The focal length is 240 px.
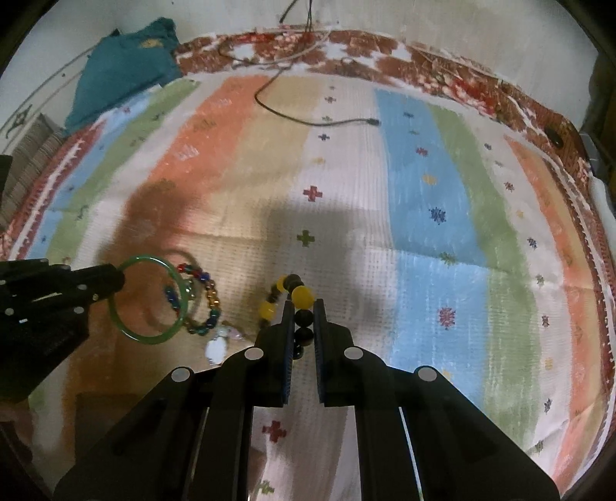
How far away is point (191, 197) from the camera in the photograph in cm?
24.2

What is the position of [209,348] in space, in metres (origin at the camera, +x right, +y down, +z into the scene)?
(-0.079, 0.078, 0.169)

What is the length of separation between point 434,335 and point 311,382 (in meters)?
0.112

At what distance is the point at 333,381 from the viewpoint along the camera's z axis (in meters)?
0.066

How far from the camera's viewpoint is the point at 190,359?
0.166 metres

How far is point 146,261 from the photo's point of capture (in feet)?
0.670

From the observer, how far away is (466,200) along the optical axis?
0.251 metres

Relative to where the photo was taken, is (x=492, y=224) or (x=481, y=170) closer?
(x=492, y=224)

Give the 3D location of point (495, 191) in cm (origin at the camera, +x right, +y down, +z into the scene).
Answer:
(29.0, -9.3, 27.0)

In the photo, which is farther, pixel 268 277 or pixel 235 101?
pixel 235 101

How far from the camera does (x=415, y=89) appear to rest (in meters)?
0.414

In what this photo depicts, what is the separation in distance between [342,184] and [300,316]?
0.179m

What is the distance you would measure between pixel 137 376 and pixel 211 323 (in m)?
0.094

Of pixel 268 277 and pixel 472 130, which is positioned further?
pixel 472 130

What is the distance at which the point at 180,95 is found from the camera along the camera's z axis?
0.373 metres

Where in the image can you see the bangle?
(153, 339)

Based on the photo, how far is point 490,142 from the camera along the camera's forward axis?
0.343m

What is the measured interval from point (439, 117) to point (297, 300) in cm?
45.5
